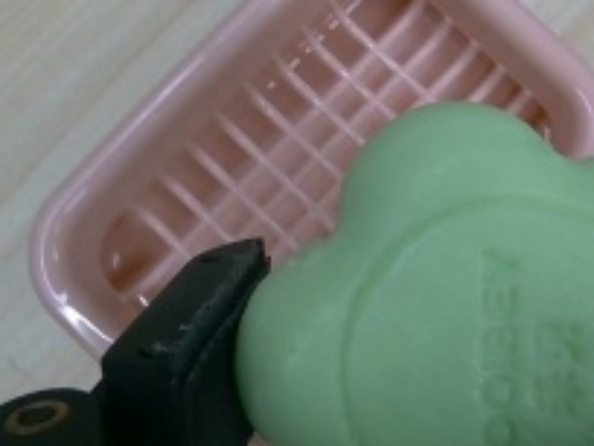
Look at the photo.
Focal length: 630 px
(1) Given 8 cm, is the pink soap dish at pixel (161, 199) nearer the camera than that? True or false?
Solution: false
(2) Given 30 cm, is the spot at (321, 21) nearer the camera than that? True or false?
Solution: true
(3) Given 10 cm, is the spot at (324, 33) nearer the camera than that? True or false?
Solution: false
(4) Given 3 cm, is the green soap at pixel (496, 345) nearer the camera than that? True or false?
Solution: false
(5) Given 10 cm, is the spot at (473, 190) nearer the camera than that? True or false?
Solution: true
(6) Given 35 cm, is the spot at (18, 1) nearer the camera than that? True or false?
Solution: true
